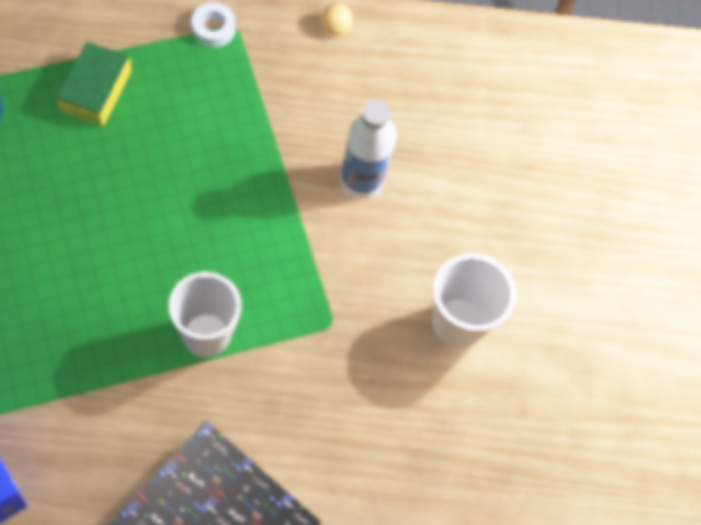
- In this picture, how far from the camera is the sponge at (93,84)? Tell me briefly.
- Looks like 1.45 metres.
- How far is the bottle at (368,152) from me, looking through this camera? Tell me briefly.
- Around 1.35 metres.
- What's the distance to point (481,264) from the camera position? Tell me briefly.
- Looks like 1.34 metres.
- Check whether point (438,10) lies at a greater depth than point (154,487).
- yes
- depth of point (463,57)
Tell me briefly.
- The camera is 1.55 metres from point (463,57).
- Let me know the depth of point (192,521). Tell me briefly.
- About 1.25 metres.
